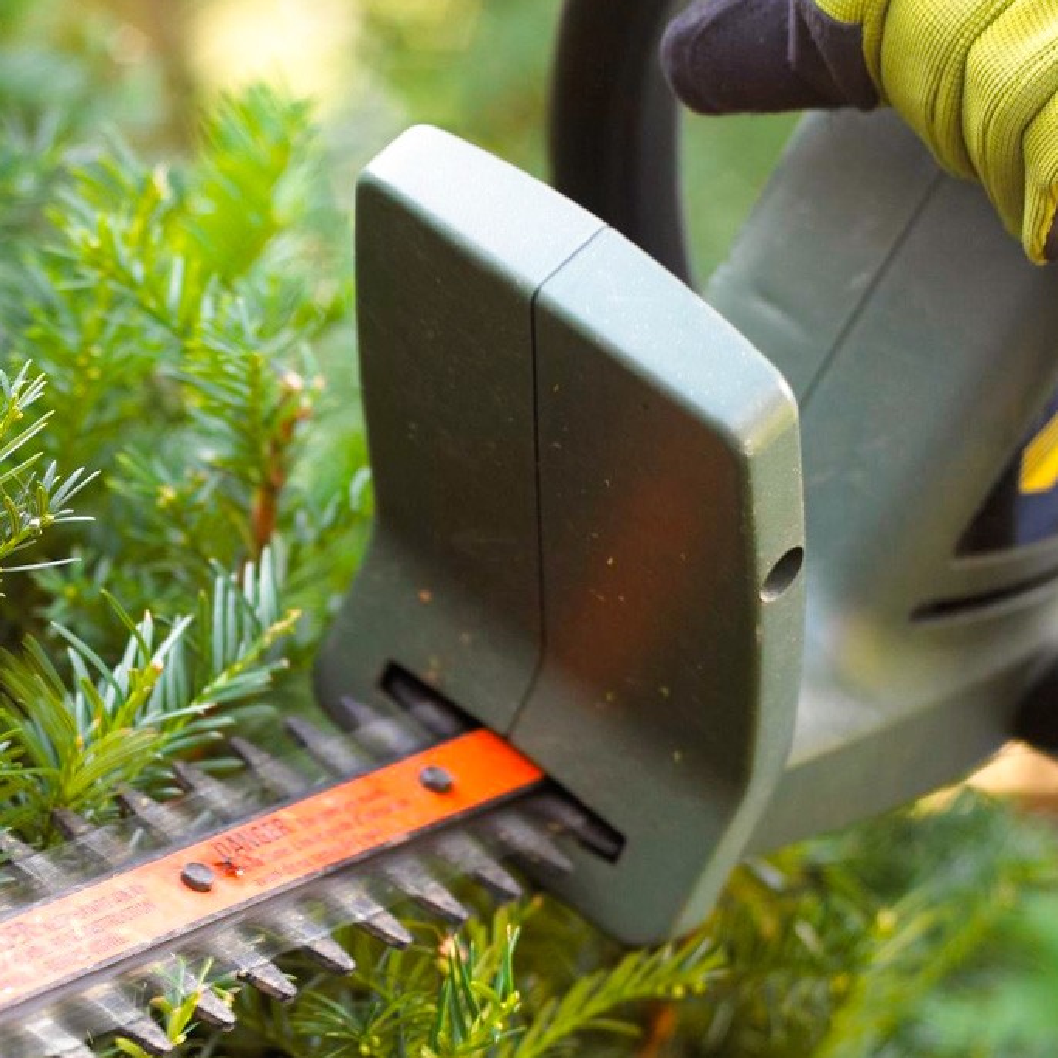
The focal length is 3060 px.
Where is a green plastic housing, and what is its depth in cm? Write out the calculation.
Position in the image: (573, 518)
Edge pixels: (428, 127), (704, 908)
Size in the image = sqrt((704 - 428)^2 + (908 - 127)^2) = 828 px
Real size ≈ 20.2 cm
Distance from the camera = focal length * real size / size in the image = 3060 * 20.2 / 828 = 74.7 cm
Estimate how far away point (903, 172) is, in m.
0.81
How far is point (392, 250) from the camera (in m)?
0.75
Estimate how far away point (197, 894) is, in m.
0.71
